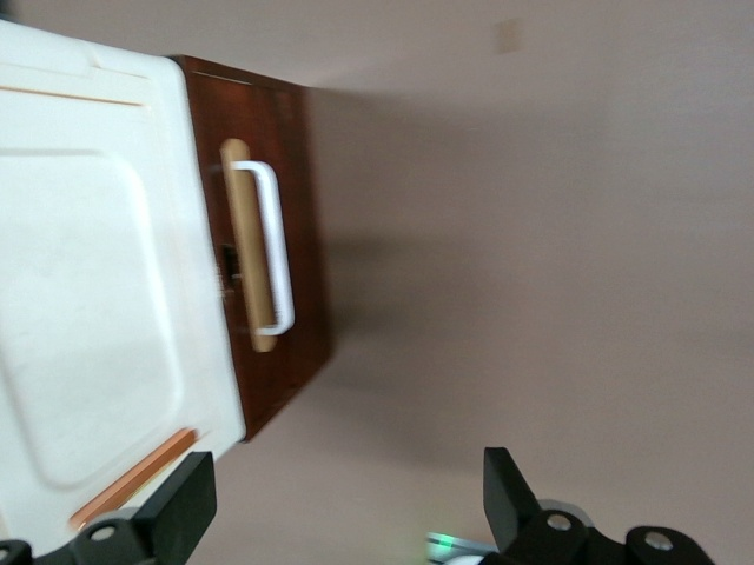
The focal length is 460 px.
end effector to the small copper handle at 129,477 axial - 0.143 m
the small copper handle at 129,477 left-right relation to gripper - left
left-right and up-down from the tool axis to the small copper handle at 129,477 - left by 0.165 m, down by 0.106 m
